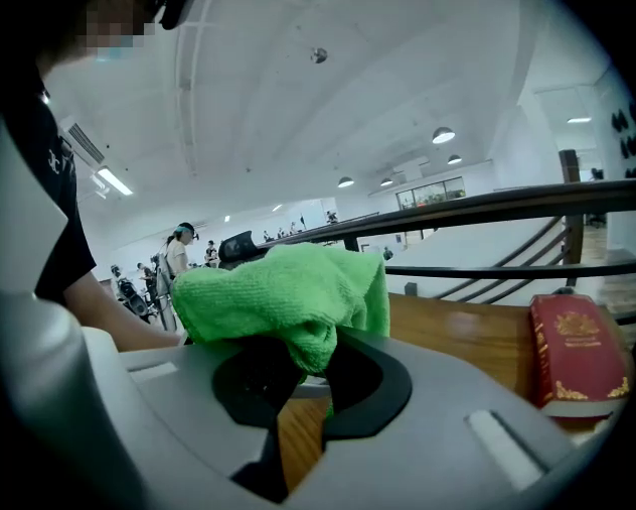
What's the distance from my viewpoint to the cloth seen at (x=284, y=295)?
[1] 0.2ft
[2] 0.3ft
[1]
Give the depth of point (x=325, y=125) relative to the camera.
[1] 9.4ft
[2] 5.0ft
[1]
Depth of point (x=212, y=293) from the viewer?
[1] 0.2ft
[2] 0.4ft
[1]
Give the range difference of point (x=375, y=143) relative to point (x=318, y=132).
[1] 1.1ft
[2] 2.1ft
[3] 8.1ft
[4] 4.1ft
[2]
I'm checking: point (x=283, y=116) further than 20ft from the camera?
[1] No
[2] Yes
[1]
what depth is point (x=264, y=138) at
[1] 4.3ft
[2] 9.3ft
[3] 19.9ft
[2]
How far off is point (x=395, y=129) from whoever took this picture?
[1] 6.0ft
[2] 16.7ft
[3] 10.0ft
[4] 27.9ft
[3]
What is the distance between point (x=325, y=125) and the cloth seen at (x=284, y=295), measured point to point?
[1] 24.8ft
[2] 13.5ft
[2]
